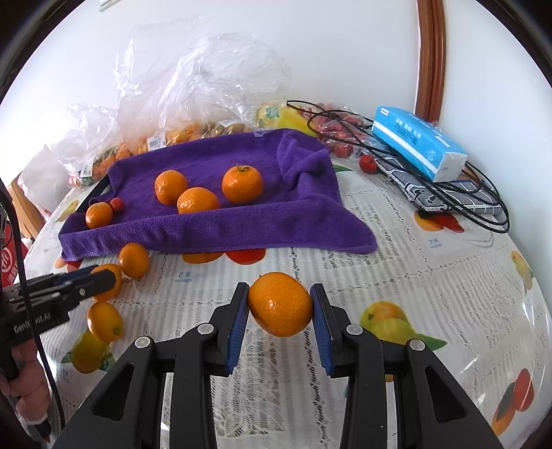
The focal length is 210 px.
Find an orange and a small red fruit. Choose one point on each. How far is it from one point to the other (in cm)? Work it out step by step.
Orange: pixel (280, 304), depth ≈ 9.8 cm
Small red fruit: pixel (117, 206), depth ≈ 22.5 cm
Gap across the image ≈ 23.3 cm
Depth gap = 22.5 − 9.8 = 12.7 cm
Straight-line distance = √(gap across the image² + depth gap²) = √(23.3² + 12.7²) = 26.5 cm
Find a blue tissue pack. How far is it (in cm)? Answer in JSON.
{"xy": [437, 156], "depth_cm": 21.4}
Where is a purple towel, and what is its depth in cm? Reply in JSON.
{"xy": [299, 209], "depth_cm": 17.1}
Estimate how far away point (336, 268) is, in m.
0.172
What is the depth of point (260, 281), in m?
0.109
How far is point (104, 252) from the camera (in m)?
0.176
